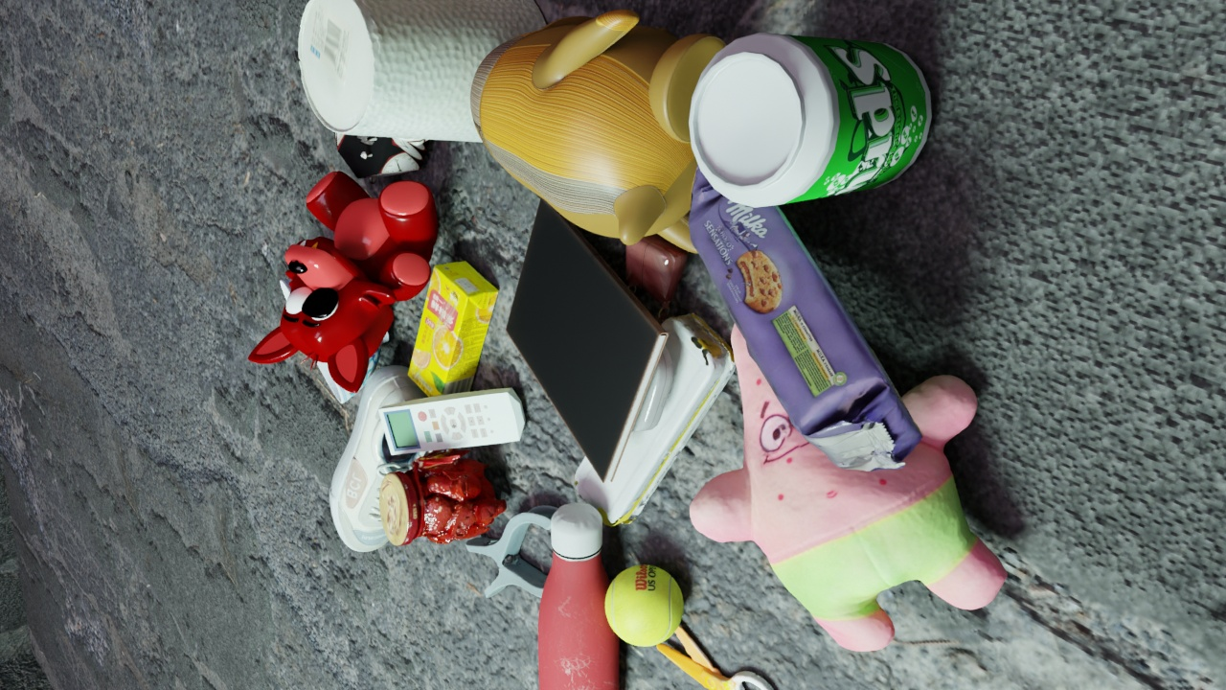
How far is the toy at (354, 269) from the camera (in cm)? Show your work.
Opposite edges: (411, 181), (340, 388)
Actual span ≈ 20.4 cm
Span in the image = √((411 - 340)² + (388 - 181)²) = 219 px
Focal length ≈ 880 px
Depth = focal length · actual span / span in the image = 880 · 20.4 / 219 = 82.0 cm
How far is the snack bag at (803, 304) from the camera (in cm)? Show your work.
Opposite edges: (699, 173), (880, 469)
Actual span ≈ 20.7 cm
Span in the image = √((880 - 699)² + (469 - 173)²) = 347 px
Depth = focal length · actual span / span in the image = 880 · 20.7 / 347 = 52.5 cm
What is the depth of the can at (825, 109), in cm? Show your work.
Opposite edges: (688, 119), (932, 119)
Actual span ≈ 13.7 cm
Span in the image = 932 - 688 = 244 px
Depth = focal length · actual span / span in the image = 880 · 13.7 / 244 = 49.4 cm
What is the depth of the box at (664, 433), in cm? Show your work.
Opposite edges: (711, 328), (596, 508)
Actual span ≈ 17.3 cm
Span in the image = √((711 - 596)² + (508 - 328)²) = 214 px
Depth = focal length · actual span / span in the image = 880 · 17.3 / 214 = 71.1 cm
